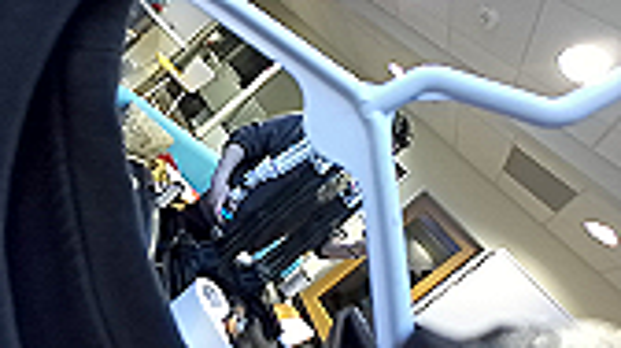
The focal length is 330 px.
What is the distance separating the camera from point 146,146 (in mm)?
1763

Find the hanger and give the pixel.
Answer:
(371, 168)

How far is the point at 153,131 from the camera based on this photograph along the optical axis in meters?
1.78
